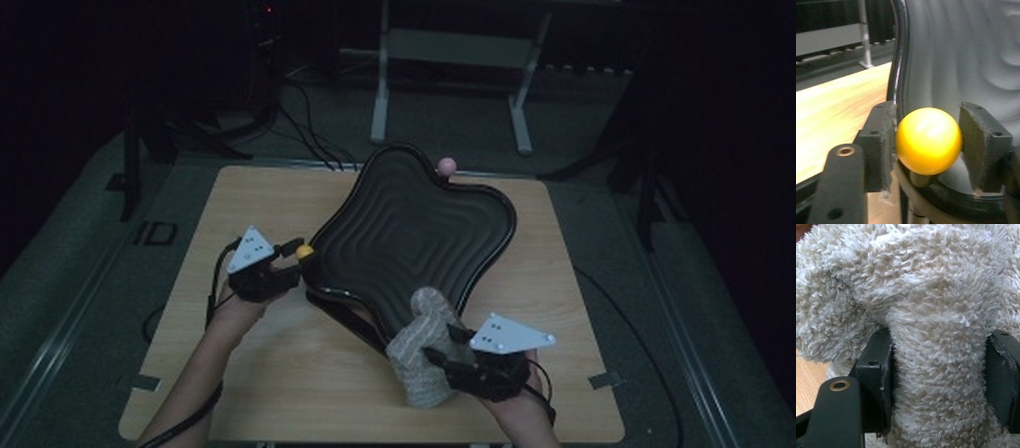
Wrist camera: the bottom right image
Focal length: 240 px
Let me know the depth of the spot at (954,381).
In this image, the depth of the spot at (954,381) is roughly 8.9 centimetres.
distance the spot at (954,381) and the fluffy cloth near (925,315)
The direct distance between the spot at (954,381) and the fluffy cloth near (925,315) works out to 2.7 centimetres.
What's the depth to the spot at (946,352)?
Judging by eye, the spot at (946,352) is 8.7 centimetres from the camera.
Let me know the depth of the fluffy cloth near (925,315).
From where the picture was taken, the fluffy cloth near (925,315) is about 8.8 centimetres away.
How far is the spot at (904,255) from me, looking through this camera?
Seen from the camera, the spot at (904,255) lies at a depth of 8.7 centimetres.
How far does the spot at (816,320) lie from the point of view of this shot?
The spot at (816,320) is at a depth of 9.7 centimetres.
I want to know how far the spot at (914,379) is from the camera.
The spot at (914,379) is at a depth of 8.9 centimetres.
